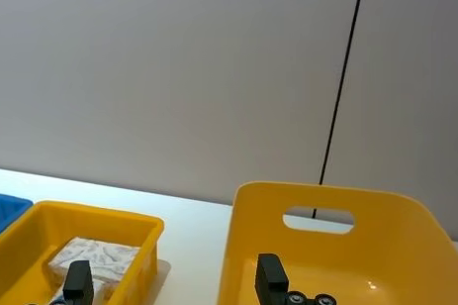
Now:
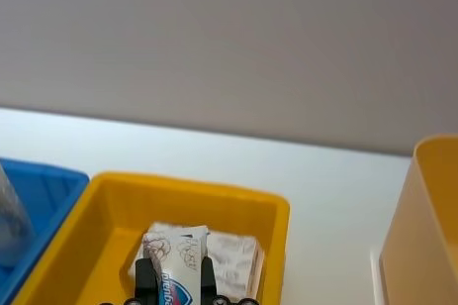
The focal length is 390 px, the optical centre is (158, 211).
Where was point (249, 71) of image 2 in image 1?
[164, 146]
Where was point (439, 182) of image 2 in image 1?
[268, 215]
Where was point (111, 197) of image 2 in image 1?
[48, 219]
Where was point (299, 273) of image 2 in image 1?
[177, 279]
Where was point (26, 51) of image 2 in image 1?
[8, 124]
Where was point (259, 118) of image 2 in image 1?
[175, 180]
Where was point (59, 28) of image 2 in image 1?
[33, 109]
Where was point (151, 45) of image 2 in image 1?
[97, 124]
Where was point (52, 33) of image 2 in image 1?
[28, 112]
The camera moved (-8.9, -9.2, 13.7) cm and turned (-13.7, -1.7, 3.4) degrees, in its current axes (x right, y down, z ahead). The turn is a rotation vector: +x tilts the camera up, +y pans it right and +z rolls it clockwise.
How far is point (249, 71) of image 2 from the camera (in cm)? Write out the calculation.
In image 1: (164, 146)
Lens distortion: small
Without the rotation = (164, 146) rotated by (13.7, 1.7, -3.4) degrees = (169, 43)
Parallax in x = 169 - 249 = -80 px
Pixels from centre = 169 - 158 = 11 px
Depth = (focal length * move right - pixels from centre * move ahead) / parallax = (390 * (-8.9) - 11 * 13.7) / (-80) = (-3471 - 150.7) / (-80) = -3621.7 / (-80) = 45.3 cm
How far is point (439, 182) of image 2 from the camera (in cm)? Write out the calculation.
In image 1: (268, 215)
Lens distortion: small
Without the rotation = (268, 215) rotated by (13.7, 1.7, -3.4) degrees = (281, 113)
Parallax in x = 281 - 439 = -158 px
Pixels from centre = 281 - 158 = 123 px
Depth = (focal length * move right - pixels from centre * move ahead) / parallax = (390 * (-8.9) - 123 * 13.7) / (-158) = (-3471 - 1685.1) / (-158) = -5156.1 / (-158) = 32.6 cm
